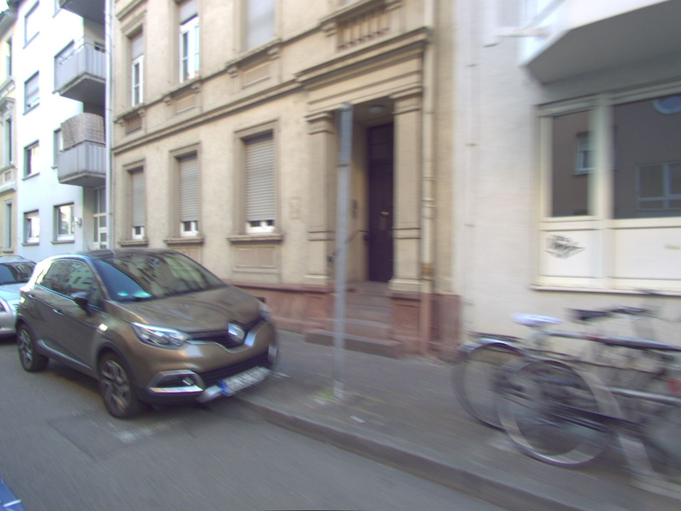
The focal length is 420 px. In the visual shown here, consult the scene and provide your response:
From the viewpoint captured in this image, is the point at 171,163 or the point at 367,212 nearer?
the point at 367,212

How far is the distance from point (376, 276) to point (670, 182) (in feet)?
14.2

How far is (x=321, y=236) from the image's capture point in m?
6.99

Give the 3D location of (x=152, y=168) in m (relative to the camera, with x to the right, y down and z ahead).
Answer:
(-4.76, -2.13, 10.47)

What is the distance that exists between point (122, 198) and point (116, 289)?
850 cm

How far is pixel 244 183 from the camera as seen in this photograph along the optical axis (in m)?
8.52

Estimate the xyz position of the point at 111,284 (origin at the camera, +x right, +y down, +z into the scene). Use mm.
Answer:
(-2418, 301, 4339)

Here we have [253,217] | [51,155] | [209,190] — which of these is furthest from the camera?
[51,155]

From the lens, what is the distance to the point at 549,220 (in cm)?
512

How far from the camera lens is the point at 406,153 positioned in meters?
6.04

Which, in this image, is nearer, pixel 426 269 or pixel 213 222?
pixel 426 269

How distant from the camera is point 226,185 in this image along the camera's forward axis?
8.59 meters

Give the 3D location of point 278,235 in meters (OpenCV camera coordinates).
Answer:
(-1.11, -0.35, 7.55)

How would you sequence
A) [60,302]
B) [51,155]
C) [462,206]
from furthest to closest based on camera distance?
[51,155] > [462,206] > [60,302]

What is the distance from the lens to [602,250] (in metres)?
4.84

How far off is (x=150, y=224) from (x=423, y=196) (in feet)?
24.9

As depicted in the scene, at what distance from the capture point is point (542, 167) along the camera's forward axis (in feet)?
16.9

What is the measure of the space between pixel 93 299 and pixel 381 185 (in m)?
5.04

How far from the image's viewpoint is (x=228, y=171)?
8.55 metres

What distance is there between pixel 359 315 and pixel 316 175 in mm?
2339

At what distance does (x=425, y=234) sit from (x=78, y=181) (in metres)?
11.5

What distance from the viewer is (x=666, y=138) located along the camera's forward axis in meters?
4.45

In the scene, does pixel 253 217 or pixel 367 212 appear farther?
pixel 253 217
